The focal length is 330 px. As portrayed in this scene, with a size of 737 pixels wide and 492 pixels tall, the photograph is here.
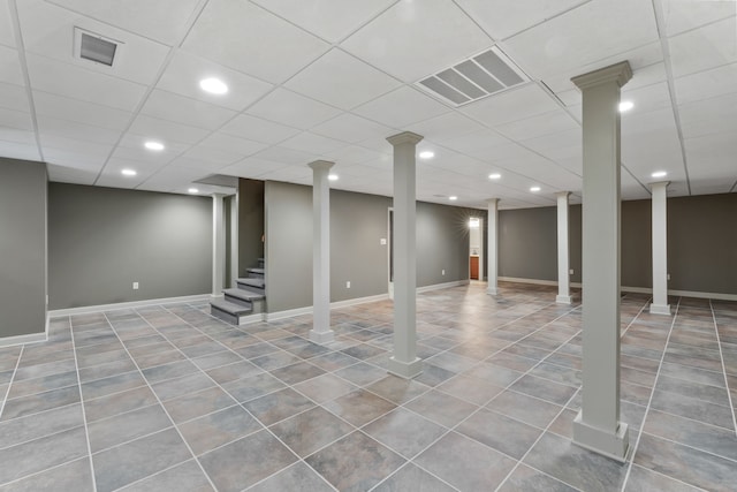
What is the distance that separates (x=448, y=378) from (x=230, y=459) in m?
2.24

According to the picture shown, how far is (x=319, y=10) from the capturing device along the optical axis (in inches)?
66.6

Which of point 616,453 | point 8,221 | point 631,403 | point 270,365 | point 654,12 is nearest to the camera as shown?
point 654,12

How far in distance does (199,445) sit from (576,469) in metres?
2.59

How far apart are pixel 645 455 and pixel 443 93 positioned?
2994mm

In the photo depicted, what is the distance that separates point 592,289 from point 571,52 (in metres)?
1.56

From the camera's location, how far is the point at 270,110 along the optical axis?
9.68ft

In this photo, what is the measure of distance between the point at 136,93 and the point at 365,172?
3.45 meters

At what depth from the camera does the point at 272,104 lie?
9.28 ft

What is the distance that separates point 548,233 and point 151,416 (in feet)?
38.1

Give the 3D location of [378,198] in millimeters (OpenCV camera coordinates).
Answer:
(248, -1197, 8336)

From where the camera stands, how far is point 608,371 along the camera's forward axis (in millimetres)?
2248

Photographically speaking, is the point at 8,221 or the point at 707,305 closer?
the point at 8,221

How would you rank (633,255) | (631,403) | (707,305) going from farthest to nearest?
(633,255), (707,305), (631,403)

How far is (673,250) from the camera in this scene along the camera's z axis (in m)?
8.95

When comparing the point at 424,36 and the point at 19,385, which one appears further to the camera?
the point at 19,385

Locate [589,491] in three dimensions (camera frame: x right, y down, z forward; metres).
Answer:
(1.29, 1.44, 1.93)

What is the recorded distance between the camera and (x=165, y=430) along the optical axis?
2594 mm

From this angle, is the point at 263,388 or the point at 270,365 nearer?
the point at 263,388

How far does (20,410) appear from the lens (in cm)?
289

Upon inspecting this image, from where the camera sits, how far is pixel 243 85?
8.21ft

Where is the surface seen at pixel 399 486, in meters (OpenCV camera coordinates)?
(0.18, 1.44, 1.97)

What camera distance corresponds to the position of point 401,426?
262 cm
